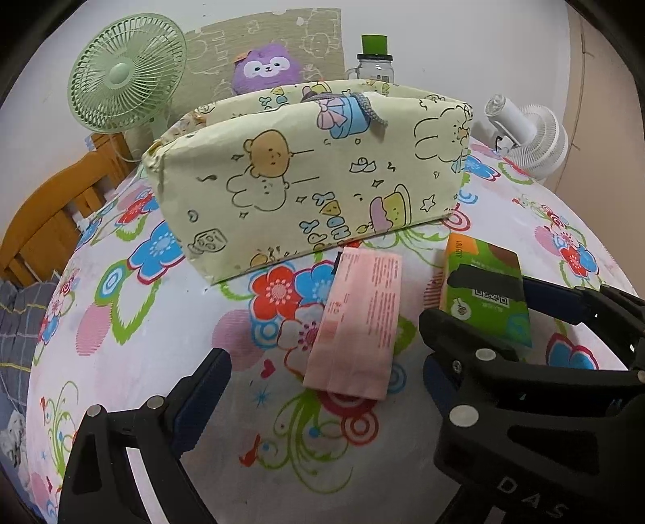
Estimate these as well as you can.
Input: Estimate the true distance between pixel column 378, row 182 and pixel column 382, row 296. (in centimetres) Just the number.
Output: 6.5
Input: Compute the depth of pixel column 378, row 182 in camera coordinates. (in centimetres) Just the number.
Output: 13.3
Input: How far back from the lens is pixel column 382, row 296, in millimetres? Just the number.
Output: 132
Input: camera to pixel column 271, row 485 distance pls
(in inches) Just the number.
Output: 3.2
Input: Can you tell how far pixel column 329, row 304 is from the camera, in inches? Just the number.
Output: 5.1
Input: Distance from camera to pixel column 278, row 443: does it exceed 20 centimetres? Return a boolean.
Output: false
